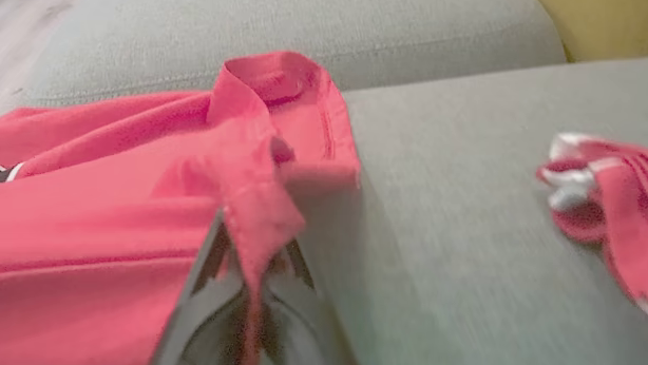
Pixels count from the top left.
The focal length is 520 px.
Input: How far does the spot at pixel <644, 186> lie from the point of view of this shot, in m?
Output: ~0.172 meters.
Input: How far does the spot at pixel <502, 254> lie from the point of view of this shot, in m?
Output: ~0.208 meters.
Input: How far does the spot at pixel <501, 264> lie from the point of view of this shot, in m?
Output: ~0.205 meters.
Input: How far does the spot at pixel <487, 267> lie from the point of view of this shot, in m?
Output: ~0.204 meters.
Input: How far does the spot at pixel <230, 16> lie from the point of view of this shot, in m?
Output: ~0.508 meters.
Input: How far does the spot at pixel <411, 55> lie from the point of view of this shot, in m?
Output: ~0.473 meters.
